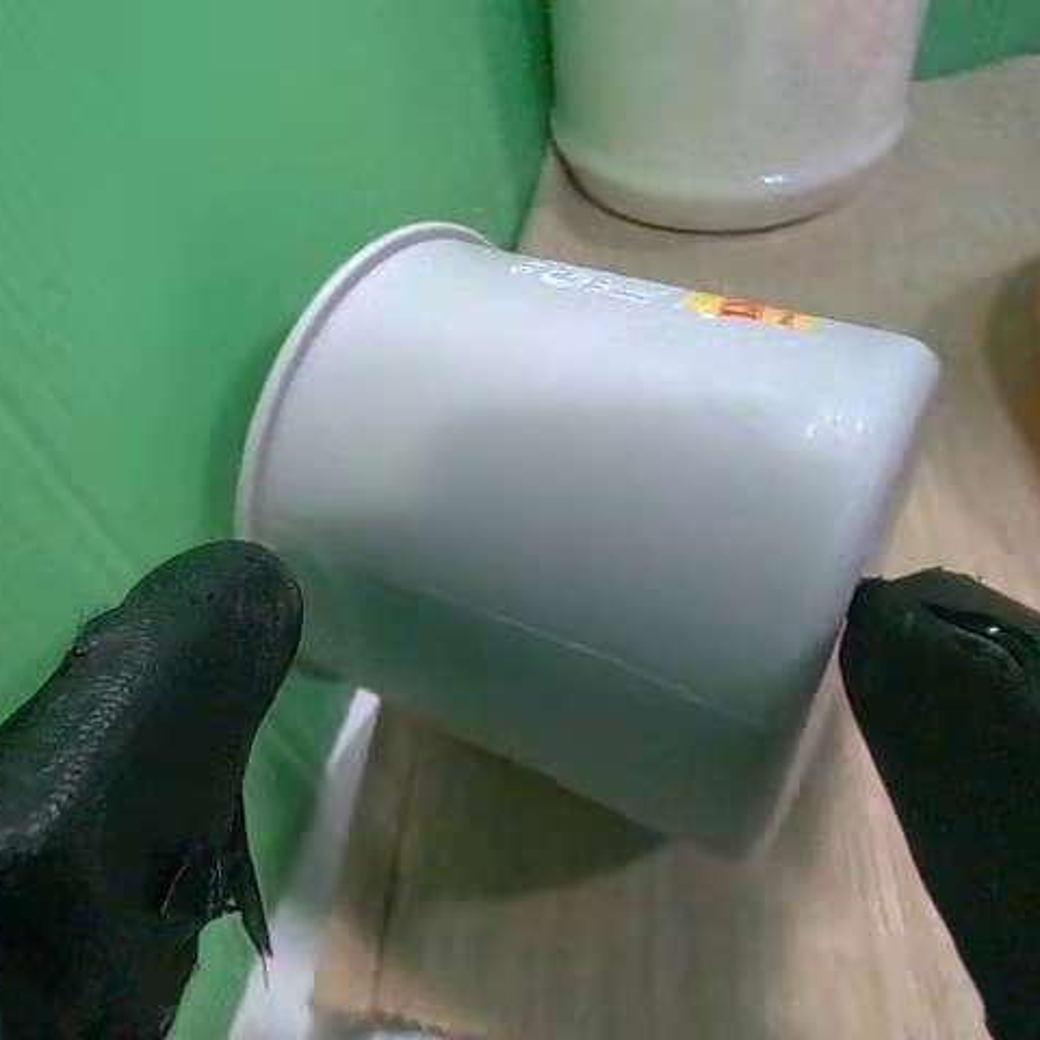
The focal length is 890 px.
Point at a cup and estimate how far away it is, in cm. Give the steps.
Pixel: (570, 503)
Edge pixels: (260, 397), (846, 606)
Apparent size = √((846 − 260)² + (606 − 397)²) = 622 px
Physical size ≈ 8.3 cm
Depth = focal length × physical size / apparent size = 890 × 8.3 / 622 = 11.9 cm
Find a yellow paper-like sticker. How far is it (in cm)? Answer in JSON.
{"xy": [707, 304], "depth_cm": 11.9}
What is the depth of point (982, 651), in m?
0.077
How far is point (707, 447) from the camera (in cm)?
10.5
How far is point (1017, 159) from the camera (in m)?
0.285
